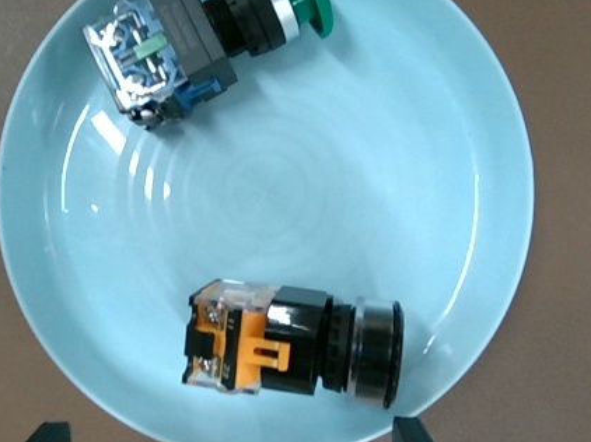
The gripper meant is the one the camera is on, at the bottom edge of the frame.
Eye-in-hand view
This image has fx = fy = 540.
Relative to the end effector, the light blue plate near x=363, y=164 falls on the right.
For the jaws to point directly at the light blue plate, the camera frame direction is up.
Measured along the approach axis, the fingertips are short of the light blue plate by 4.2 cm.
